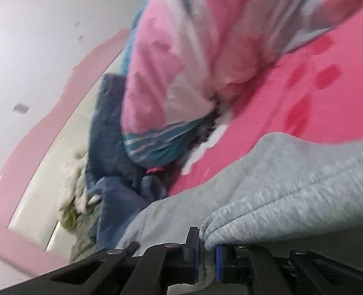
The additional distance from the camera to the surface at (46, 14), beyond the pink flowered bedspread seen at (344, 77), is 1166 millimetres.
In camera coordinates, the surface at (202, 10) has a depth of 416 millimetres.
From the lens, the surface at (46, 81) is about 1277 millimetres away.
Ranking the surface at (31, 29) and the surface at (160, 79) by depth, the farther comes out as the surface at (31, 29).
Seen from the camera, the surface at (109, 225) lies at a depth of 561 millimetres.
